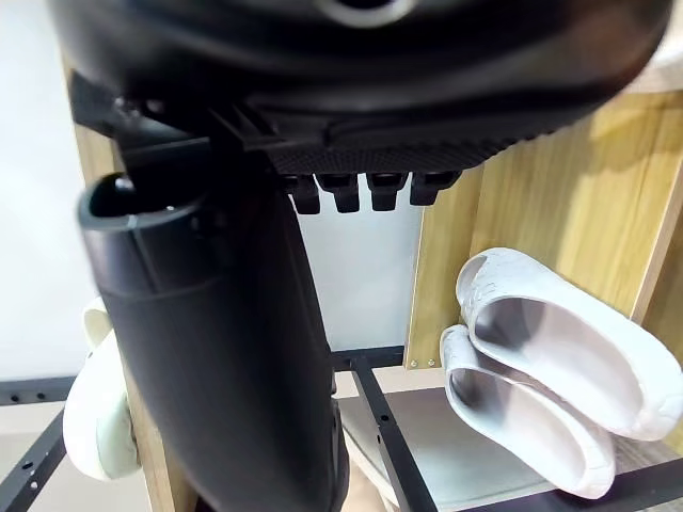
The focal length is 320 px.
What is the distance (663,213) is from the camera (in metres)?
0.224

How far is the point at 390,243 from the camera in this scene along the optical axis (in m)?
0.430

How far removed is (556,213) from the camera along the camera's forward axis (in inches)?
12.26

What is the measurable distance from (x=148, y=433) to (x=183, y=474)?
0.044 metres

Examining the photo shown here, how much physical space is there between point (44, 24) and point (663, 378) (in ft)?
1.973

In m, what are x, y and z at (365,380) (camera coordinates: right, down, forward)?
(0.024, 0.158, 0.424)

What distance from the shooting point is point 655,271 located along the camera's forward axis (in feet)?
0.757

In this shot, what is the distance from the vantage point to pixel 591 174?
0.903ft

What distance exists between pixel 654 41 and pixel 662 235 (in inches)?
9.91

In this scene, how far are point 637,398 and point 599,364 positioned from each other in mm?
32

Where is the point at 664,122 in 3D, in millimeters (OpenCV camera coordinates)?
(222, -97, 218)

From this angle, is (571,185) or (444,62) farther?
(571,185)

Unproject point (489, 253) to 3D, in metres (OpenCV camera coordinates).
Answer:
(0.162, -0.009, 0.364)

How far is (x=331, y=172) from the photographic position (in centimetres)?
7.4

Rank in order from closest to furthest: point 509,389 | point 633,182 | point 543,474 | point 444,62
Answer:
point 444,62
point 633,182
point 543,474
point 509,389

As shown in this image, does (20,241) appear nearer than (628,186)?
No

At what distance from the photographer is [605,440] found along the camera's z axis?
0.244 meters

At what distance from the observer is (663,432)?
0.202 m

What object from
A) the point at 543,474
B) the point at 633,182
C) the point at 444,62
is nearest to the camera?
the point at 444,62

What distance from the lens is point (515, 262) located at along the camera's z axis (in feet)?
1.065

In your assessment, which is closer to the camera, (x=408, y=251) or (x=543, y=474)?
(x=543, y=474)

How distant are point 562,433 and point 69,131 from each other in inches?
22.09

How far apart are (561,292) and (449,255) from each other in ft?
0.562
